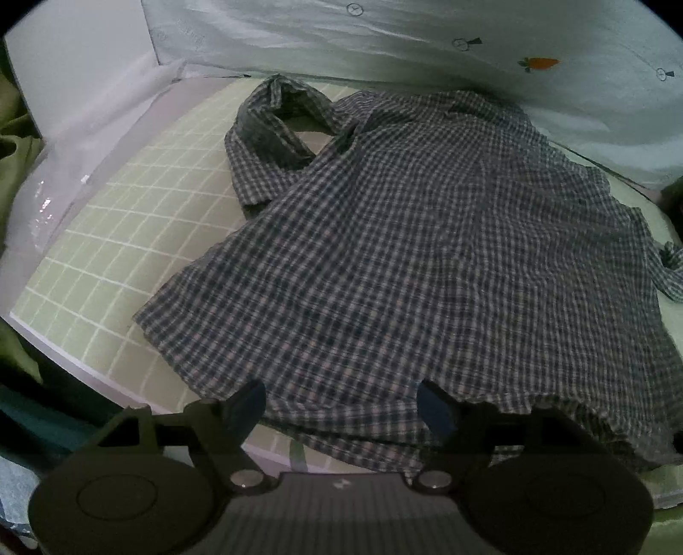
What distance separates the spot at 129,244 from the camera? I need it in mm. 290 mm
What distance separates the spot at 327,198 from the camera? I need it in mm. 278 mm
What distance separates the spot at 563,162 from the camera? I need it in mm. 400 mm
